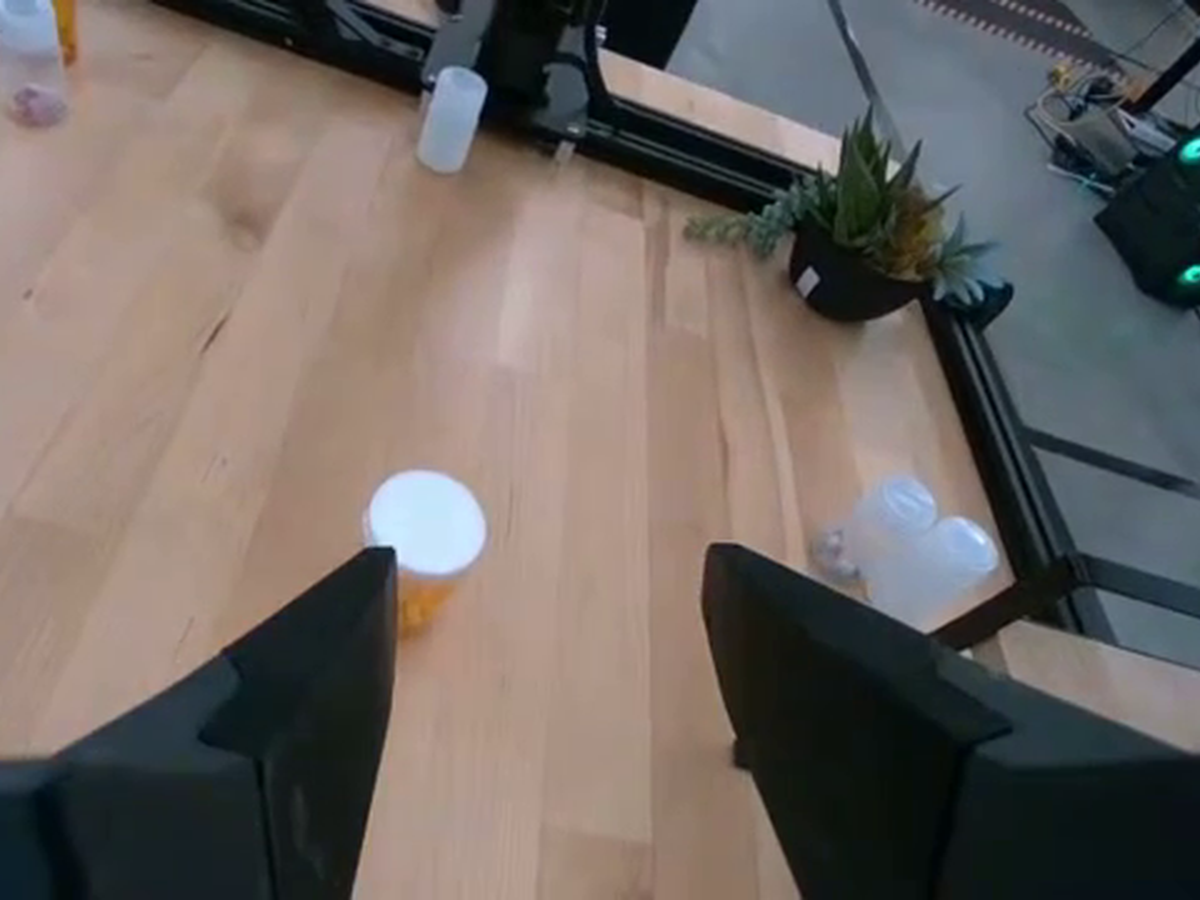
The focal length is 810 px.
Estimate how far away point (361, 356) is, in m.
0.43
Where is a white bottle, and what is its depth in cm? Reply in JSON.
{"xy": [28, 58], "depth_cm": 43.6}
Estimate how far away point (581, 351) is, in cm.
49.0
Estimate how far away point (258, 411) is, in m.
0.39
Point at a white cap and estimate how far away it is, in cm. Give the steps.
Location: (423, 516)
Opposite edges: (373, 497), (480, 550)
Span in the image = sqrt((480 - 373)**2 + (550 - 497)**2) = 119 px
Actual span ~ 4.5 cm
Depth = focal length * actual span / span in the image = 810 * 4.5 / 119 = 30.6 cm
